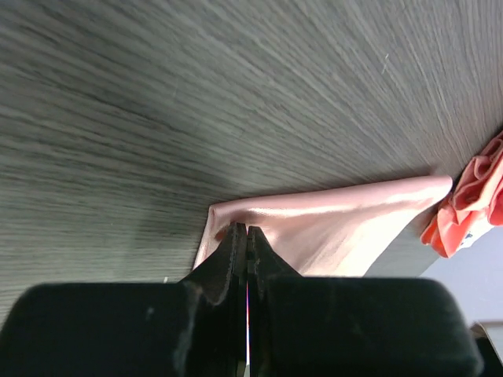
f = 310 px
Determine the axial distance between the fingertips and the coral-orange cloth at (x=475, y=200). [cm] 12.2 cm
left/right distance from the fingertips to the coral-orange cloth at (x=475, y=200)
[cm] Right by 25.0 cm
